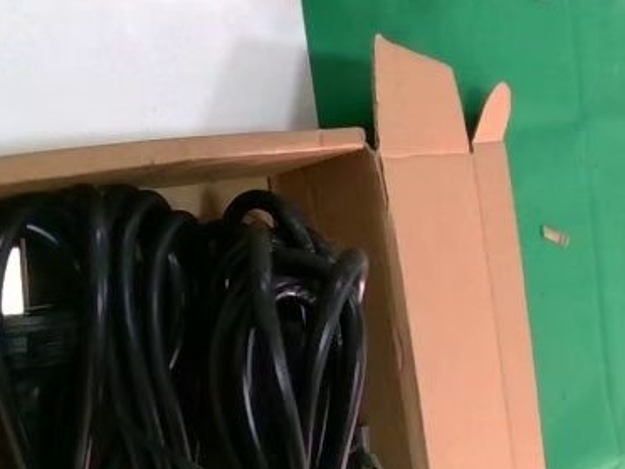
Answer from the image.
### camera to the point at (x=469, y=246) distance pls
Tell me briefly.
Its depth is about 38.2 cm.

### camera to the point at (x=321, y=170) distance pls
Tell me briefly.
Its depth is about 25.5 cm.

### camera to the point at (x=535, y=362) distance pls
Tell me briefly.
Its depth is about 45.1 cm.

